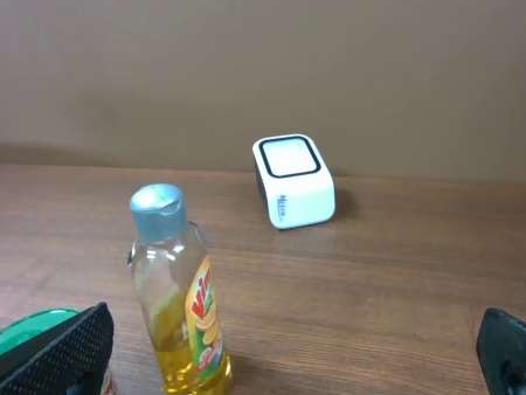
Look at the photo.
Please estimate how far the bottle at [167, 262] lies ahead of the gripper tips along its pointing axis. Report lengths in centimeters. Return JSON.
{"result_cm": 11.4}
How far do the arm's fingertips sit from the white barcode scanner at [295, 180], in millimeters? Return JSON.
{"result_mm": 390}
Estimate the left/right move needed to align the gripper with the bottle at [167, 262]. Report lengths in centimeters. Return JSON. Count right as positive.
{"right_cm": -7.7}
